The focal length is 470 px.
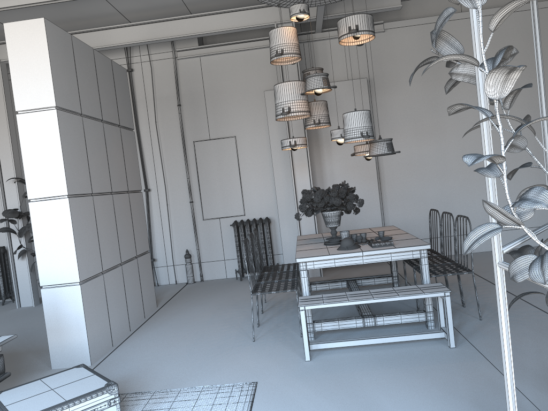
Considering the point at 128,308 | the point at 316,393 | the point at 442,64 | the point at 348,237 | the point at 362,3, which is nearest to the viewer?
the point at 316,393

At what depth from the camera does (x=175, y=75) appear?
7.83 metres

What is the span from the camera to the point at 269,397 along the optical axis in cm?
337

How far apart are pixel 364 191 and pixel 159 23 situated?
411 centimetres

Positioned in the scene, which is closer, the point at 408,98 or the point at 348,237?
the point at 348,237

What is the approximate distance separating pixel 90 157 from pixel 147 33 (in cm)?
313

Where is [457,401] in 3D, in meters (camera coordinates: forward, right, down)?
(3.02, 1.17, 1.24)

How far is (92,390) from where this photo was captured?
3.06 m

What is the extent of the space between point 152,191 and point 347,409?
227 inches

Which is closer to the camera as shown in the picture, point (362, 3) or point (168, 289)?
point (362, 3)

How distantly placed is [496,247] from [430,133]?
6.42 meters

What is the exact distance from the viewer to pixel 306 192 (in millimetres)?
5508

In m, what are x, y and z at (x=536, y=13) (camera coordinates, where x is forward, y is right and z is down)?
(2.25, 1.25, -0.91)

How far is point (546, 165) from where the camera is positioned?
2.28 metres

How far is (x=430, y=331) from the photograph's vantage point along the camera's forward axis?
405 centimetres

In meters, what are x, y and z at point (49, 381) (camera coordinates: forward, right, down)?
(3.32, -1.57, 1.23)

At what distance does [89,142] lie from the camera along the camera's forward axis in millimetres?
4969

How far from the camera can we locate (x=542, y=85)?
2.27m

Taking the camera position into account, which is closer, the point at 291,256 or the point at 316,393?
the point at 316,393

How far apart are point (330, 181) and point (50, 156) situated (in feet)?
14.5

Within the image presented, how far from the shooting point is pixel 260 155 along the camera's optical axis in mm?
7887

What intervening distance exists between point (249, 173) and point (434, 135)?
3.07 meters

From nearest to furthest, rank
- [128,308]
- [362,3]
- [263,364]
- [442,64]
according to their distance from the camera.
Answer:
[263,364] → [128,308] → [362,3] → [442,64]
